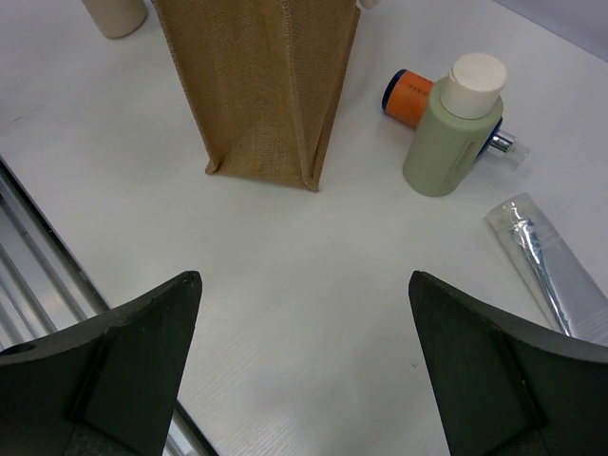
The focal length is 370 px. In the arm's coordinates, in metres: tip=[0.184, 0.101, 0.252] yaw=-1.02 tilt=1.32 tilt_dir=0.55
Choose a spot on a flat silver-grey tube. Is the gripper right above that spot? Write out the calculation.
Flat silver-grey tube: pixel (556, 275)
Where the gripper would land: (309, 357)
Error right in the picture ≈ 0.246 m
Error up in the picture ≈ 0.071 m
Picture right, in the arm's axes = (cos(yaw), sin(yaw)) = (cos(-1.02), sin(-1.02)) = (0.523, -0.852)
Picture up, in the arm's axes = (-sin(yaw), cos(yaw)) = (0.852, 0.523)
Move = error right * picture right + error up * picture up = 0.246 * (0.523, -0.852) + 0.071 * (0.852, 0.523) = (0.189, -0.172) m
Goal = tip + move = (0.184, 0.101) + (0.189, -0.172) = (0.373, -0.071) m
Length of the move = sqrt(0.189^2 + (-0.172)^2) = 0.256 m
Lined up (within 0.02 m)? 0.256 >= 0.02, so no
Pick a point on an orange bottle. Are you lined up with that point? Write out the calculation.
Orange bottle: pixel (407, 95)
Where the gripper would land: (309, 357)
Error right in the picture ≈ 0.119 m
Error up in the picture ≈ 0.289 m
Picture right, in the arm's axes = (cos(yaw), sin(yaw)) = (cos(-1.02), sin(-1.02)) = (0.523, -0.852)
Picture up, in the arm's axes = (-sin(yaw), cos(yaw)) = (0.852, 0.523)
Move = error right * picture right + error up * picture up = 0.119 * (0.523, -0.852) + 0.289 * (0.852, 0.523) = (0.308, 0.050) m
Goal = tip + move = (0.184, 0.101) + (0.308, 0.050) = (0.492, 0.151) m
Length of the move = sqrt(0.308^2 + 0.050^2) = 0.312 m
Lined up (within 0.02 m)? 0.312 >= 0.02, so no
